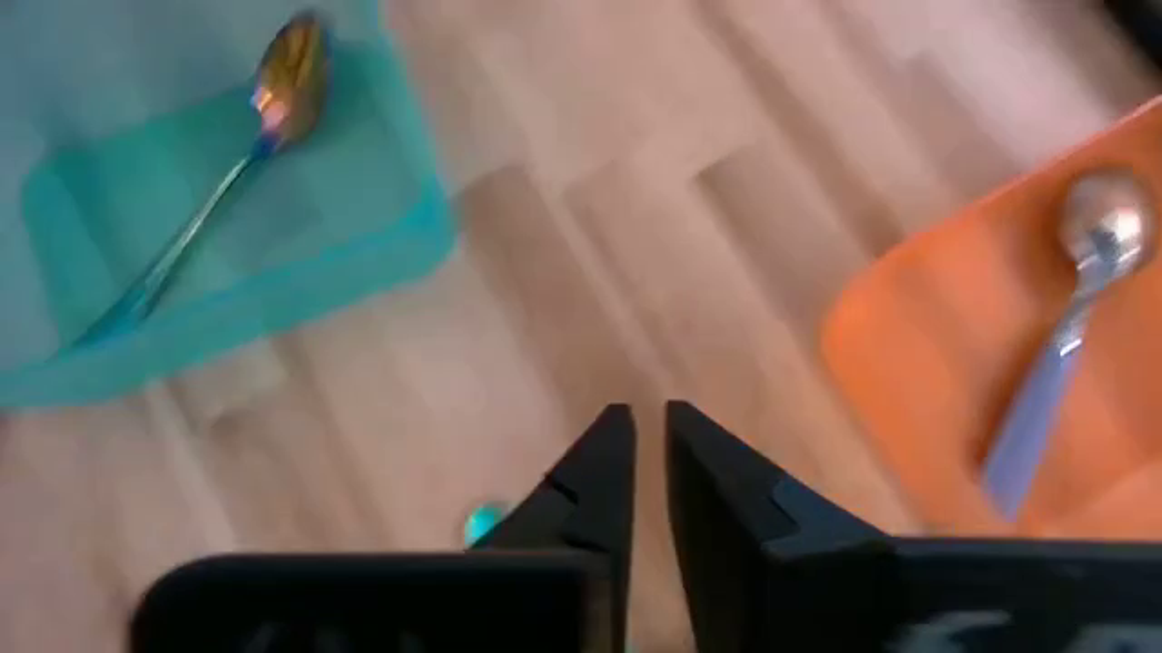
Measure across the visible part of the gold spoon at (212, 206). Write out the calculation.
Physical size: about 13.9 cm
Edge pixels: (137, 324), (325, 33)
Apparent size = sqrt((325 - 137)^2 + (324 - 33)^2) = 346 px
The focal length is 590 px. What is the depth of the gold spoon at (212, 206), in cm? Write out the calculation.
Depth = focal length * physical size / apparent size = 590 * 13.9 / 346 = 23.7 cm
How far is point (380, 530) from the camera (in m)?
0.221
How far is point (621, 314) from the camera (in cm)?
23.1
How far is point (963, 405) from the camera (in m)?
0.223
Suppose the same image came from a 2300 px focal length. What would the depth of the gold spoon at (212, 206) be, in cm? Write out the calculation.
Depth = focal length * physical size / apparent size = 2300 * 13.9 / 346 = 92.4 cm
